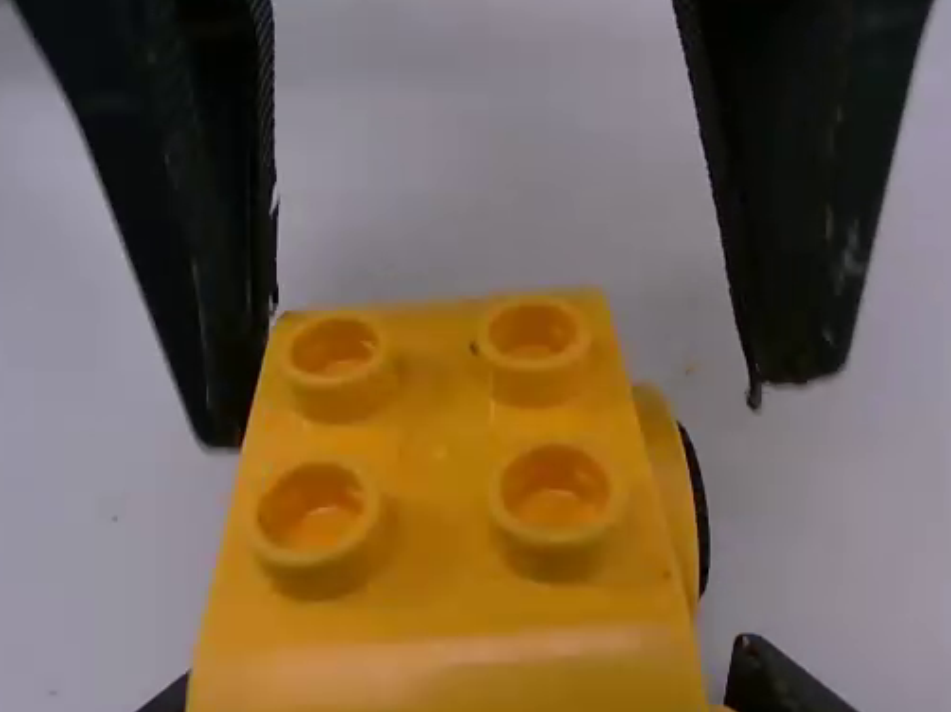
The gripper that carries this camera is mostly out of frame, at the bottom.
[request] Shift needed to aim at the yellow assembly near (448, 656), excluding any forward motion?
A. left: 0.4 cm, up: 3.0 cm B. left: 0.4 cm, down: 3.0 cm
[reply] A. left: 0.4 cm, up: 3.0 cm
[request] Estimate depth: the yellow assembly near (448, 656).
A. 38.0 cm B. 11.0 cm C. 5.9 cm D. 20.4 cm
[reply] C. 5.9 cm
